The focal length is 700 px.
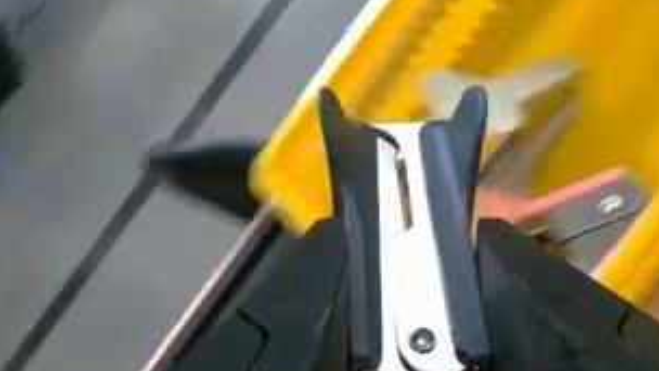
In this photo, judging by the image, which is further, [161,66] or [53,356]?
[161,66]

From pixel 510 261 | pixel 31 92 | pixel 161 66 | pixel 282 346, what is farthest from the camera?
pixel 31 92

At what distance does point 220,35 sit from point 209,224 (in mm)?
552

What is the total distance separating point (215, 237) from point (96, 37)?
3.451ft

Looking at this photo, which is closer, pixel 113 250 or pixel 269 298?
pixel 269 298

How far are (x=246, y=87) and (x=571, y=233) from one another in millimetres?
1578

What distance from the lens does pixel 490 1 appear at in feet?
0.777

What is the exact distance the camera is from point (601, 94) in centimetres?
22.7

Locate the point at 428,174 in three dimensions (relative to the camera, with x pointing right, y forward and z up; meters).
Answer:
(0.016, 0.113, 0.002)

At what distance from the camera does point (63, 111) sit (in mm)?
2250

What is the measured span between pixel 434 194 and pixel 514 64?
0.152m

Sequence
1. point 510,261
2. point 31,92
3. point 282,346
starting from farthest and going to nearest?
point 31,92 → point 510,261 → point 282,346

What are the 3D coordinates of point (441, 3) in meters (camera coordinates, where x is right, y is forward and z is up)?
(0.037, 0.231, 0.061)

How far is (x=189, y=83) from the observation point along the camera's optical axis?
1.894 metres

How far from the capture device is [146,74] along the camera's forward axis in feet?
6.687

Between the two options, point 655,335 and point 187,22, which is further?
point 187,22

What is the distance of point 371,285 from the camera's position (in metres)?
0.101

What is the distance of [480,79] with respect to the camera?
23.5cm

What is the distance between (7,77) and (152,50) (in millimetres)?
745

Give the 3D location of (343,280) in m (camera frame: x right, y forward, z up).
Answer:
(0.002, 0.088, -0.012)

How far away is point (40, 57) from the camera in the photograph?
8.215 feet

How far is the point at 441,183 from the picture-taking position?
0.111 meters

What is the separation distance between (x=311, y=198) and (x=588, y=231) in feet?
0.273
